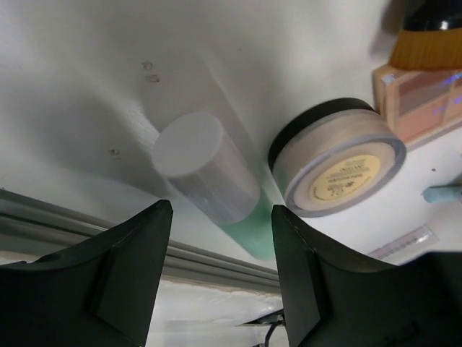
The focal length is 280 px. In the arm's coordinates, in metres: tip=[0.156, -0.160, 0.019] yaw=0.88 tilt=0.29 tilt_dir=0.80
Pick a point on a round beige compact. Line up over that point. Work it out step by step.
Round beige compact: pixel (337, 153)
Spot straight below the gripper: (219, 207)
Offset right in the picture ~ 0.050 m
Offset up in the picture ~ 0.040 m
Picture right, in the arm's axes = (cos(yaw), sin(yaw)) = (cos(0.88), sin(0.88)) = (0.637, 0.771)
Picture up, in the arm's axes = (-sin(yaw), cos(yaw)) = (-0.771, 0.637)
Move = offset right * picture right + offset up * picture up = 0.050 * (0.637, 0.771) + 0.040 * (-0.771, 0.637) = (0.001, 0.064) m
New position = tip + move = (0.156, -0.160) + (0.001, 0.064) = (0.157, -0.096) m
Distance to move = sqrt(0.001**2 + 0.064**2) = 0.064 m
Lined up before moving (within 0.02 m)? 0.064 >= 0.02, so no
